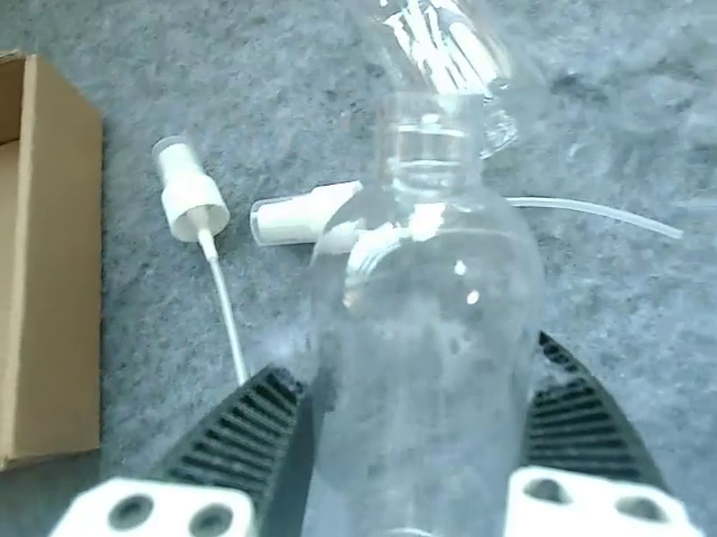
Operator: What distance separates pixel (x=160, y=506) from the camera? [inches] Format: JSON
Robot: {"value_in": 2.9}
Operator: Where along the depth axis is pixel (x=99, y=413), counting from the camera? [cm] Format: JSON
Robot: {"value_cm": 19.9}
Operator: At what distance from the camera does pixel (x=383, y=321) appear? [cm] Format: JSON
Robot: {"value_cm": 9.7}
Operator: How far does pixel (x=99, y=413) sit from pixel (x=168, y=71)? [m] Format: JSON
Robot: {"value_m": 0.154}
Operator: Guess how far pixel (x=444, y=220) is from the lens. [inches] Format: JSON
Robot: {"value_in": 3.6}
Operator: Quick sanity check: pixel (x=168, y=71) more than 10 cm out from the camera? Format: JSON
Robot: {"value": true}
